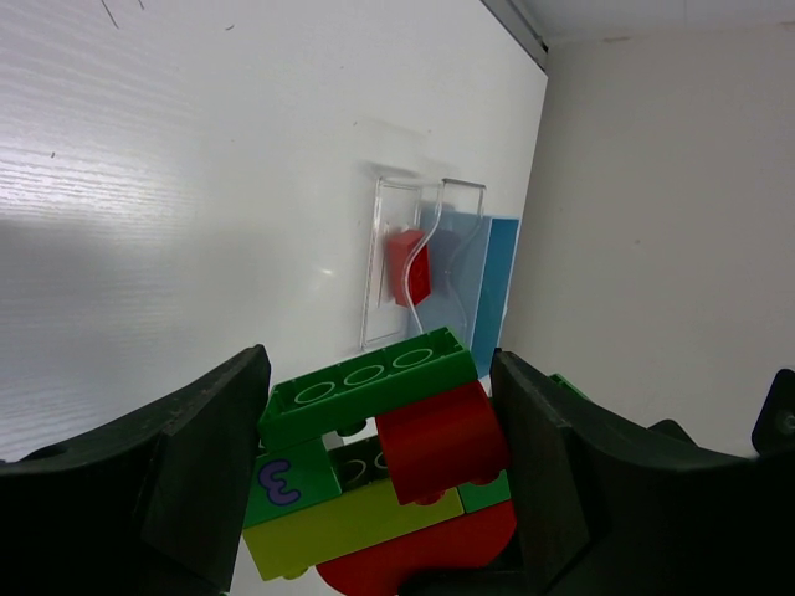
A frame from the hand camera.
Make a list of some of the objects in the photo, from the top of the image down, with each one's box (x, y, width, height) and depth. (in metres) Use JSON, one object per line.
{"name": "clear plastic container", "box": [360, 178, 127, 172], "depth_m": 0.457}
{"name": "blue box", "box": [415, 211, 104, 166], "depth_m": 0.449}
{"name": "red block", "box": [386, 230, 45, 77], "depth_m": 0.424}
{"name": "red block", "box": [375, 381, 134, 123], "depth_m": 0.124}
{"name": "red block", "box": [317, 502, 199, 94], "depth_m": 0.148}

